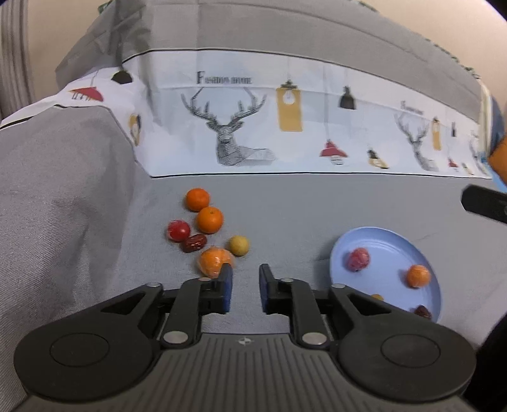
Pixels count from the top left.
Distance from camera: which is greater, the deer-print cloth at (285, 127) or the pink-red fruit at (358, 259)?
I think the deer-print cloth.
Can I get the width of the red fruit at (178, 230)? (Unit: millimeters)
Maybe 32 millimeters.
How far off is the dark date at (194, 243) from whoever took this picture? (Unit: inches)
Estimated at 11.7 inches.
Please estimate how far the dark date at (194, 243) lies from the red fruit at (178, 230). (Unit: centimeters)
Around 2.7 centimeters.
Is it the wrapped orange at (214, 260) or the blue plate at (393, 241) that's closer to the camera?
Going with the wrapped orange.
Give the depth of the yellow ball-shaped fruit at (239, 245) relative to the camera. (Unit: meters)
Around 0.299 meters.
